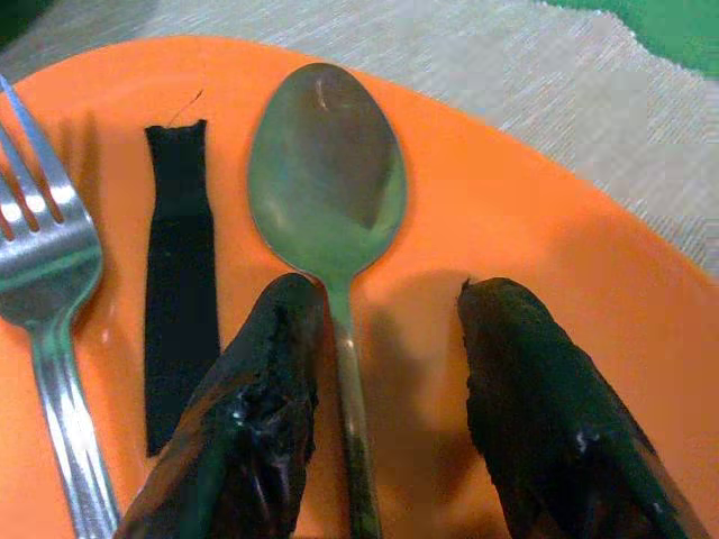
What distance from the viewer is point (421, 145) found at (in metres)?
0.128

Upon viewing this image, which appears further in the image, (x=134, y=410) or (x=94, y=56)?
(x=94, y=56)

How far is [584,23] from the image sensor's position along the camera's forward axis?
0.525ft

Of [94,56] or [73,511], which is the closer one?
[73,511]

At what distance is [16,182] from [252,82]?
6.6 cm

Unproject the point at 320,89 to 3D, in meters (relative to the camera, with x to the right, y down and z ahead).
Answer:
(-0.011, -0.049, 0.128)

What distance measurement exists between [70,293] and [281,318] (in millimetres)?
54

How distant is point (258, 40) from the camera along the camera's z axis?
0.492ft

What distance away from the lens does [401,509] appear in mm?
84

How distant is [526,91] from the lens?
142 mm

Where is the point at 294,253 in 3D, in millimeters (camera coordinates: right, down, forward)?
(-16, -3, 112)

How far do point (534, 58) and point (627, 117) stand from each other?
0.117ft

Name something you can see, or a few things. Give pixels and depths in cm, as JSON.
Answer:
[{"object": "black strip", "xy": [179, 282], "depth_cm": 10.6}, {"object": "spoon", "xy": [325, 190], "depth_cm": 11.5}]

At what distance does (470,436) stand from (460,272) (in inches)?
1.54

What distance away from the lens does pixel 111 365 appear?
97 millimetres

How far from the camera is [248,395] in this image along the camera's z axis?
0.062 m

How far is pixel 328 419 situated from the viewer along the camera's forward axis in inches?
3.68
